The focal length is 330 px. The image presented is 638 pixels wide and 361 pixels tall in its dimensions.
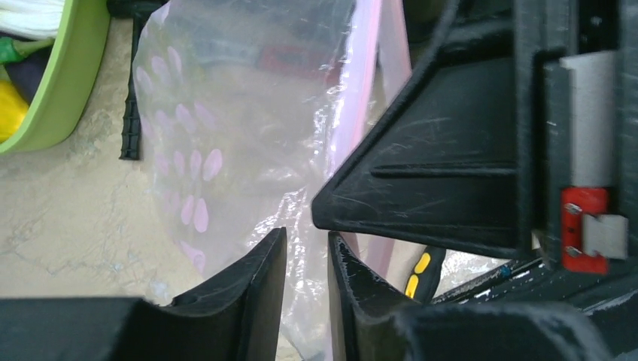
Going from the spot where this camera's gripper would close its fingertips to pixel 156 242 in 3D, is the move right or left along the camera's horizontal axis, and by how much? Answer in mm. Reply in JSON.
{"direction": "left", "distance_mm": 198}

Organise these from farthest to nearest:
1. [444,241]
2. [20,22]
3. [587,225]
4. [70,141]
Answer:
1. [70,141]
2. [20,22]
3. [444,241]
4. [587,225]

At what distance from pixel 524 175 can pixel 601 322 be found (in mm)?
377

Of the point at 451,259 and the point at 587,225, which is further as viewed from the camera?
the point at 451,259

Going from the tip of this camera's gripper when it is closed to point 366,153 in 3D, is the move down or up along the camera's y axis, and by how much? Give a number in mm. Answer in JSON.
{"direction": "up", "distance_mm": 35}

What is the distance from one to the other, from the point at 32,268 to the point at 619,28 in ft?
1.881

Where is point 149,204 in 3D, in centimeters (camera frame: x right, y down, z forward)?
(-21.5, 2.7, 40.0)

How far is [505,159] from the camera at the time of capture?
0.090 m

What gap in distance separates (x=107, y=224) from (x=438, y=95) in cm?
43.8

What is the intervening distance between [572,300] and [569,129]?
0.367 metres

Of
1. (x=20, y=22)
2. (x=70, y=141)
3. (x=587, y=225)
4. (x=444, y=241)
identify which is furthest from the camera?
(x=70, y=141)

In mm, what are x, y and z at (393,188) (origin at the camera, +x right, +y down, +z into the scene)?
(24, 2, 113)

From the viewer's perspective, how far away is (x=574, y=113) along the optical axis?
7.0 cm

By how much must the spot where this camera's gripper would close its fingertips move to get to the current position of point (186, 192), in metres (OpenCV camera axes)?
(-0.155, -0.011, 0.237)

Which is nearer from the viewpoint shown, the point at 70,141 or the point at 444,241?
the point at 444,241

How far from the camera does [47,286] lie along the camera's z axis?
1.343ft

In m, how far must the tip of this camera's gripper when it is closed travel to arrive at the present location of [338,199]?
0.030

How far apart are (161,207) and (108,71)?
0.190 m

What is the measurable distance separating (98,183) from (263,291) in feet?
1.367

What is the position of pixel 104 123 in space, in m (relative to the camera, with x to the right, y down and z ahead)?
(-0.280, -0.075, 0.411)

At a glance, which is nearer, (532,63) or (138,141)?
(532,63)

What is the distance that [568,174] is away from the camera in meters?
0.071

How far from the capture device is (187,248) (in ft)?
1.278

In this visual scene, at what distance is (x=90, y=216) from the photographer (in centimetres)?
40.7

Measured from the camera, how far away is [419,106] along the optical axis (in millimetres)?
107

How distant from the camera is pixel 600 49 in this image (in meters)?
0.069

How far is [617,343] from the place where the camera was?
329mm
